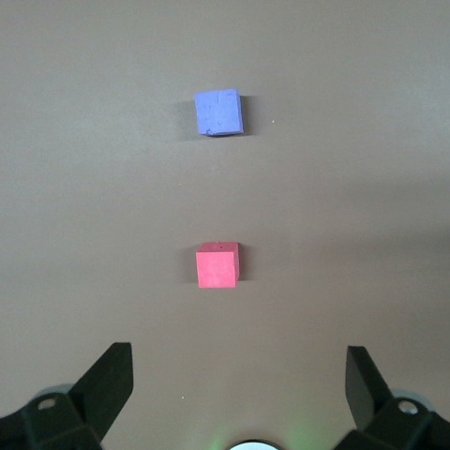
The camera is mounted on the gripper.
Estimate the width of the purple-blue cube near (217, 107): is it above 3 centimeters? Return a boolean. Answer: True
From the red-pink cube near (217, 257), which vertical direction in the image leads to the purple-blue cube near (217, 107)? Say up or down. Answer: up
